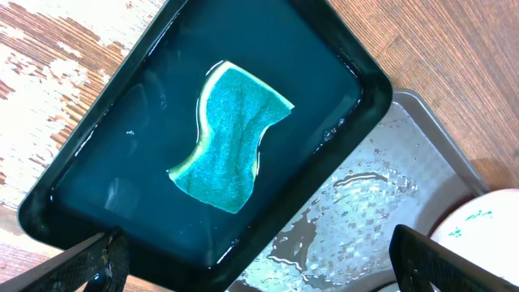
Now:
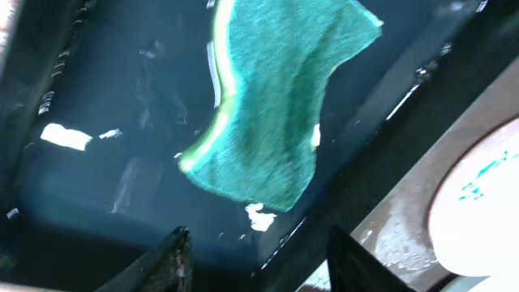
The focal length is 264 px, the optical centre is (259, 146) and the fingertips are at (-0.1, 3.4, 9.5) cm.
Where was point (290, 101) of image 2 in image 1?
[239, 144]
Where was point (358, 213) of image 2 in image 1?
[284, 219]
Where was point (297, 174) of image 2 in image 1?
[242, 190]
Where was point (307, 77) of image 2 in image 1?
[249, 131]
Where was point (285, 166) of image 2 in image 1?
[235, 184]
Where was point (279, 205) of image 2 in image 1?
[229, 210]
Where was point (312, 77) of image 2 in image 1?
[252, 131]
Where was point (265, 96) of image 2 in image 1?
[224, 140]
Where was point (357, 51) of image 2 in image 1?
[278, 120]
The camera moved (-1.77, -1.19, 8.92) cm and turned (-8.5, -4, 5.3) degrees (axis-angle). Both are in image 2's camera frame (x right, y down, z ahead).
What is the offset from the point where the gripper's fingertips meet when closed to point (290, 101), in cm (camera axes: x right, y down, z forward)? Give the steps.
In image 1: (239, 144)
Lens distortion: small
Corrected for the turn = (239, 144) rotated by (8.5, 4, -5.3) degrees = (255, 106)
Shift in x = 255 - 290 = -35 px
Pixels from centre = 255 - 259 = -4 px
Depth = (focal length × move right - pixels from centre × move ahead) / shift = (264 × (-1.77) - (-4) × 8.92) / (-35) = (-467.28 - (-35.68)) / (-35) = -431.6 / (-35) = 12.3 cm
Right of the camera = (x - centre x) × depth / focal length = (290 - 259) × 12.3 / 264 = 1.4 cm
Down from the camera = (y - centre y) × depth / focal length = (101 - 146) × 12.3 / 264 = -2.1 cm
From the fingertips = (right, down, depth) - fingertips = (1.4, -2.1, 12.3) - (-0.1, 3.4, 9.5) = (1.5, -5.5, 2.8) cm
If I closed now, would that point be between the fingertips? no
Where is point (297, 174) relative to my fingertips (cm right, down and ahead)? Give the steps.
In image 1: (242, 190)
Lens distortion: small
Corrected for the turn = (242, 190) rotated by (8.5, 4, -5.3) degrees = (263, 151)
Shift in x = 263 - 297 = -34 px
Pixels from centre = 263 - 259 = 4 px
Depth = (focal length × move right - pixels from centre × move ahead) / shift = (264 × (-1.77) - 4 × 8.92) / (-34) = (-467.28 - 35.68) / (-34) = -502.96 / (-34) = 14.8 cm
Right of the camera = (x - centre x) × depth / focal length = (297 - 259) × 14.8 / 264 = 2.1 cm
Down from the camera = (y - centre y) × depth / focal length = (174 - 146) × 14.8 / 264 = 1.6 cm
From the fingertips = (right, down, depth) - fingertips = (2.1, 1.6, 14.8) - (-0.1, 3.4, 9.5) = (2.2, -1.8, 5.3) cm
If I closed now, would that point be between the fingertips? no
